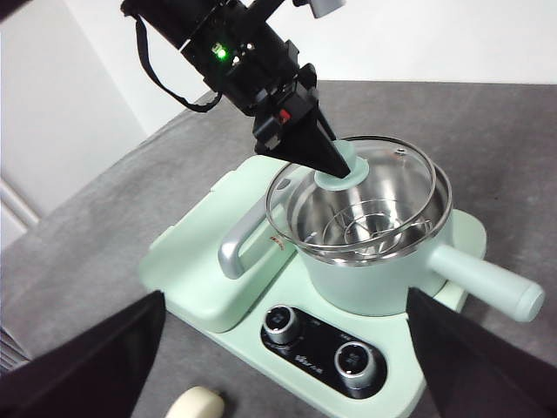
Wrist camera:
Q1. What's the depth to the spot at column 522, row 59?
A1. approximately 25.8 inches

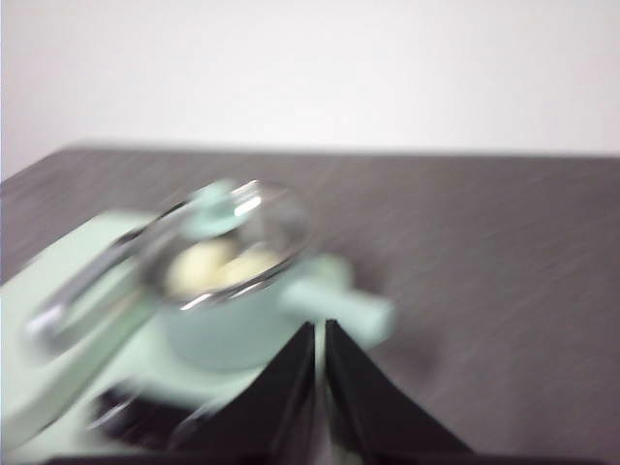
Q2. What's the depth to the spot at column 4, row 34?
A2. approximately 37.1 inches

